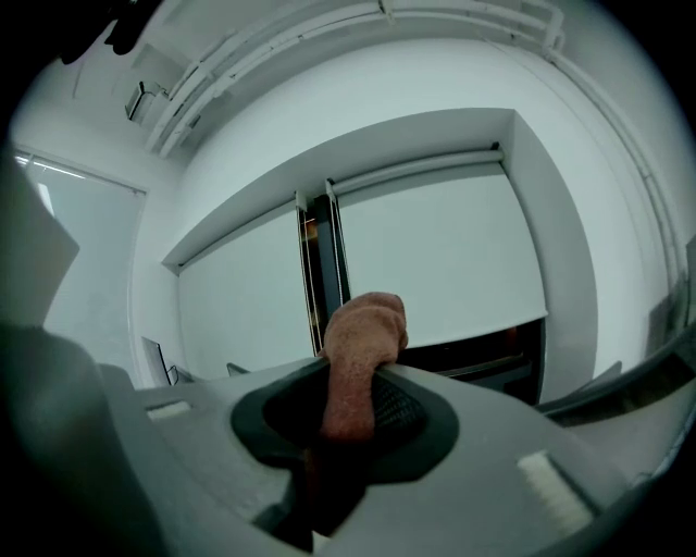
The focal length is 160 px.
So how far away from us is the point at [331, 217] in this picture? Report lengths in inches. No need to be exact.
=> That's 26 inches.
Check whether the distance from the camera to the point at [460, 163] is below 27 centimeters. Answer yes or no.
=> No.
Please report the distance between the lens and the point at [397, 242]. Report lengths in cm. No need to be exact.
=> Roughly 54 centimeters.
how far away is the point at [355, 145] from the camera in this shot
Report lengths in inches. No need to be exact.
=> Maybe 18 inches.
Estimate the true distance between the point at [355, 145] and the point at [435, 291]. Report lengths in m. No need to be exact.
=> About 0.54 meters apart.
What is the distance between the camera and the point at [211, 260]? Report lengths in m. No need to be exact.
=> Depth: 0.80 meters.
